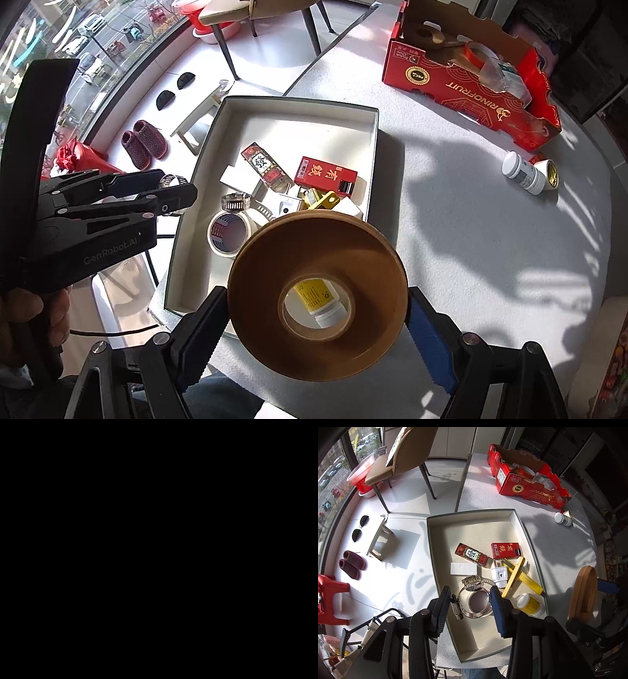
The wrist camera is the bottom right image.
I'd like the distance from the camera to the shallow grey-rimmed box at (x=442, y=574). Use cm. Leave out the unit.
22.8
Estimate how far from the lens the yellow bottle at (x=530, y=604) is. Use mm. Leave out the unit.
203
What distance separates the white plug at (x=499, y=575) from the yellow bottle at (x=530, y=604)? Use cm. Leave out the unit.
8.9
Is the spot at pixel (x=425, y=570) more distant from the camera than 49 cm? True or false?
true
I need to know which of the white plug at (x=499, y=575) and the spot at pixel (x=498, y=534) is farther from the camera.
spot at pixel (x=498, y=534)
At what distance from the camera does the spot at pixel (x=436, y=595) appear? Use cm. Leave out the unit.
72.5
